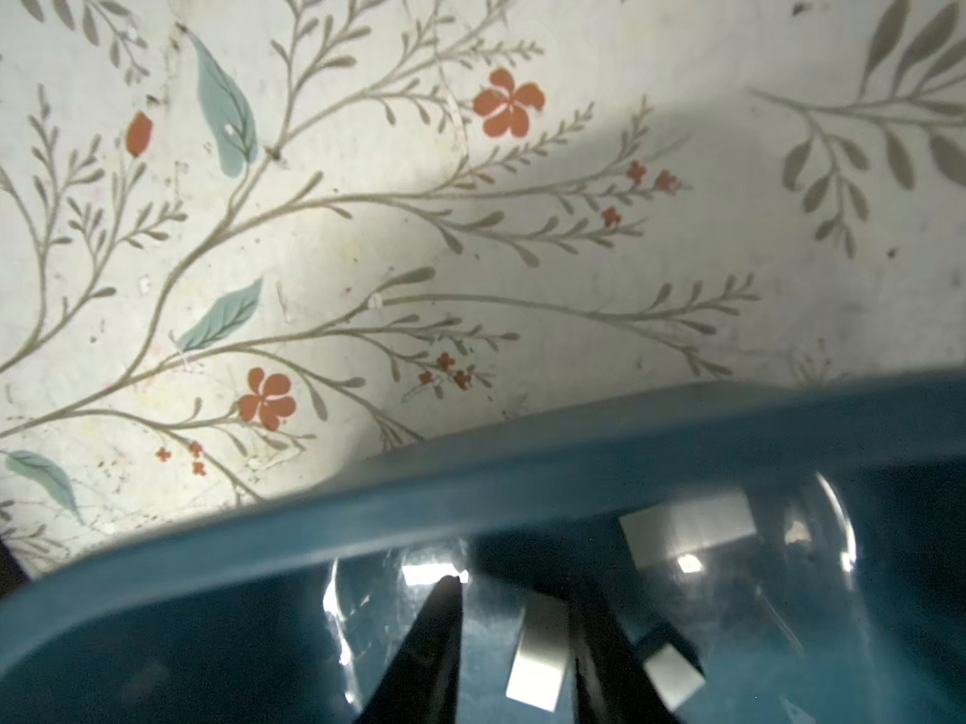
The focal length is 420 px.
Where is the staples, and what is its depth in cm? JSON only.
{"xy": [538, 649], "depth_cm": 10.0}
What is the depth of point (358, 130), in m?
0.10
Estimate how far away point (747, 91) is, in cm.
8.8
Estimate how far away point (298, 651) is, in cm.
10.1
